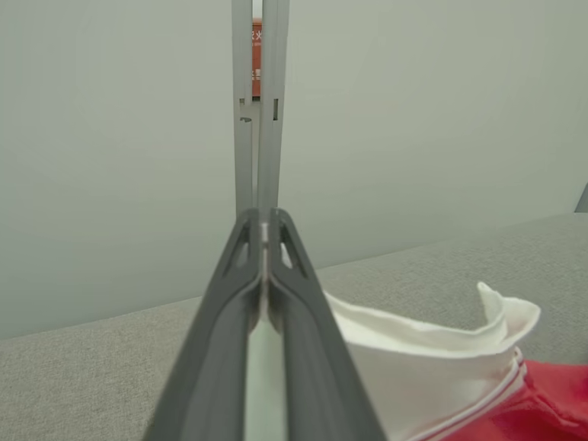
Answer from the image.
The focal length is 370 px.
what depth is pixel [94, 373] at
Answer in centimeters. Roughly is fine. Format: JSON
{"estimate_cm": 29}
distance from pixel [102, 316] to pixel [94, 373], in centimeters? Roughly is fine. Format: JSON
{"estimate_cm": 42}
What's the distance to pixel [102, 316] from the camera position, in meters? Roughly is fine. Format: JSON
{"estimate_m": 0.66}
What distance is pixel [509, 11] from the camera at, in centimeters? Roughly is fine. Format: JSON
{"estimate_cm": 70}
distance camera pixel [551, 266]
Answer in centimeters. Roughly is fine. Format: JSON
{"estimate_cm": 48}
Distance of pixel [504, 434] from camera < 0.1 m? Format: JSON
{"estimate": false}
